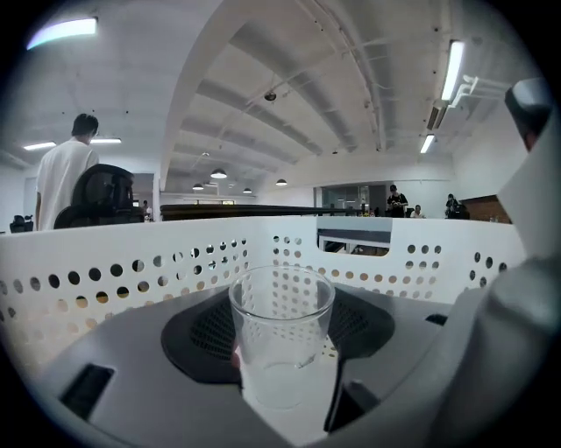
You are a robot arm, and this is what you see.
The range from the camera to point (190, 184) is twenty feet.
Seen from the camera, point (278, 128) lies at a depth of thirteen feet.
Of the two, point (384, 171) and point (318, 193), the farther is point (318, 193).
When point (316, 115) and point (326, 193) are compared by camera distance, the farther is point (326, 193).
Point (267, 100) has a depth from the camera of six feet.
